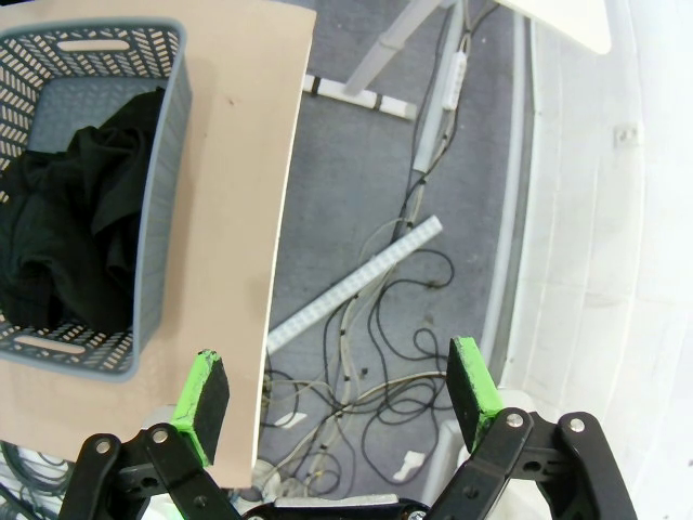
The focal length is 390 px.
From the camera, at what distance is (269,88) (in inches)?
15.79

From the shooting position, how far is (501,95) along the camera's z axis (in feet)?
4.760

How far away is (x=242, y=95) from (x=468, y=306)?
4.197 feet

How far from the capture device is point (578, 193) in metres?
1.180

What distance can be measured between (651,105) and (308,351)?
1391mm

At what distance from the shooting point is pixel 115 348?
0.319 metres

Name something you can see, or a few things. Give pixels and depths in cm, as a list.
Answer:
- black cloth (70,222): 28.4 cm
- power strip (357,282): 135.1 cm

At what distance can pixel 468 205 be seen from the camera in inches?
57.16

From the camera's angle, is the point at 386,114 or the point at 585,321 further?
the point at 386,114

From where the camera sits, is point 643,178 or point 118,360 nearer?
point 118,360

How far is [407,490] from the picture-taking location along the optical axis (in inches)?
58.97

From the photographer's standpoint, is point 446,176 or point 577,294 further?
point 446,176

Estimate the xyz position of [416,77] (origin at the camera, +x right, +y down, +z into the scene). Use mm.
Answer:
(265, -738, 1378)

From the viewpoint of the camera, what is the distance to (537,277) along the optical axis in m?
1.360

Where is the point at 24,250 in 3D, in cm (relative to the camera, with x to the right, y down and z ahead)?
(-26.9, -1.6, 25.1)

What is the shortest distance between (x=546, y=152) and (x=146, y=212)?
148.2cm

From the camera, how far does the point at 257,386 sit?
42.6cm

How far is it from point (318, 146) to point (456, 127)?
544 millimetres
